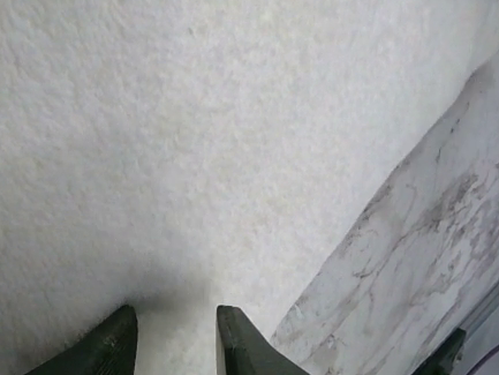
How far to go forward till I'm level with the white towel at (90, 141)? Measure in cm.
0.9 cm

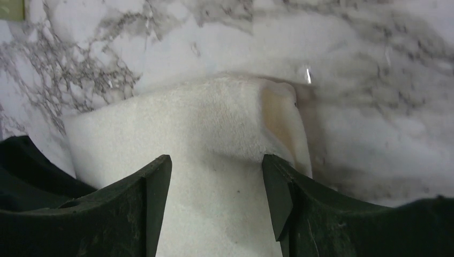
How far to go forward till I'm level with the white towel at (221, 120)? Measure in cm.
3.3 cm

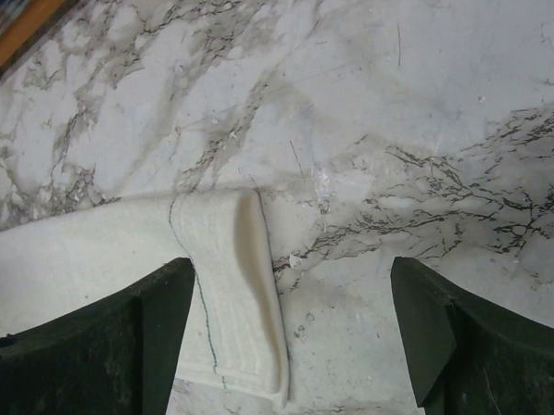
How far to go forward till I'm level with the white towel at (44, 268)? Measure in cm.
16.6 cm

